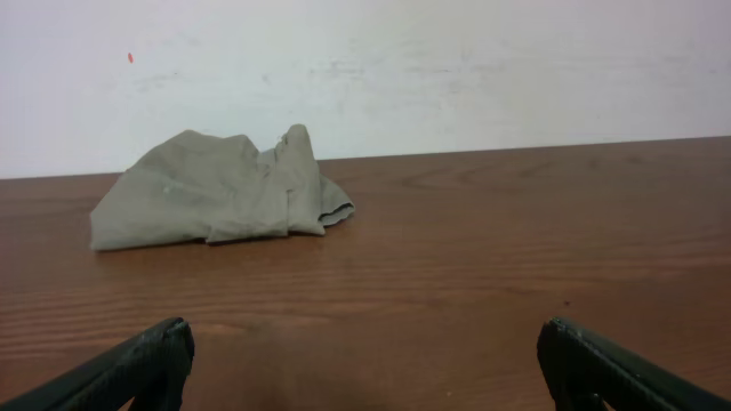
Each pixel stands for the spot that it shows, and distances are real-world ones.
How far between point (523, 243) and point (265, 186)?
30.6cm

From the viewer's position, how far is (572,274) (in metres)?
0.38

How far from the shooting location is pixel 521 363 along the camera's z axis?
0.940 feet

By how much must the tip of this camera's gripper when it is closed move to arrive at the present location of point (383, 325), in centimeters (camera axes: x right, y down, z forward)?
(1.3, 7.0, 22.3)

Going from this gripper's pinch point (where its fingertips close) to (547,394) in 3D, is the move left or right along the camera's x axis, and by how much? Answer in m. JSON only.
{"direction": "right", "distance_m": 0.130}

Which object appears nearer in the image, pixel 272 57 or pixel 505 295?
pixel 505 295

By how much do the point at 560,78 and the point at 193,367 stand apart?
67.1cm

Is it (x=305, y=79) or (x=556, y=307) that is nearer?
(x=556, y=307)

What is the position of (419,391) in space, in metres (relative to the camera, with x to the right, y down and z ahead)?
(0.037, 0.134, 0.266)

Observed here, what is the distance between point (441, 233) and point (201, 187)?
28.9 centimetres

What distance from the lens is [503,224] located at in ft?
1.50

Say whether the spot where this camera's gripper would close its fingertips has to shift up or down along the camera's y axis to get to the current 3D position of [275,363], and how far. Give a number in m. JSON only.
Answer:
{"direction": "down", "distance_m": 0.088}

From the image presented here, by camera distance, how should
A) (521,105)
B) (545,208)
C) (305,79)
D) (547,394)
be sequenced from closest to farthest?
(547,394) → (545,208) → (305,79) → (521,105)

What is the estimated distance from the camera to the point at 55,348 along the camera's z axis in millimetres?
292

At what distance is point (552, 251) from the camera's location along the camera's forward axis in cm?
41.3

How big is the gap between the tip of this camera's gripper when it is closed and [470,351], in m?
0.23

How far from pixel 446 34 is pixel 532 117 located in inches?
8.72

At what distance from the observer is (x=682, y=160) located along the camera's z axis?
643mm

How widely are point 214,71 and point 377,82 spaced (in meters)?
0.24

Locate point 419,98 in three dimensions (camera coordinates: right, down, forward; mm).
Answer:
(83, -174, 603)

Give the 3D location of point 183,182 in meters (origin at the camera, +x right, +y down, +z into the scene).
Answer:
(-0.220, -0.028, 0.437)

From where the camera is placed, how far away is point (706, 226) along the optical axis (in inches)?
18.05

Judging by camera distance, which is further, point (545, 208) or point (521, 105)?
point (521, 105)

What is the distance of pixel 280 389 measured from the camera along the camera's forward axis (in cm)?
26.6

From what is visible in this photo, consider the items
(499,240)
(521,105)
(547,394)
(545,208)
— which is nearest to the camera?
(547,394)

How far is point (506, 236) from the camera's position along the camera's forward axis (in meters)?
0.44

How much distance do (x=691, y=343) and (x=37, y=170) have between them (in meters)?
0.82
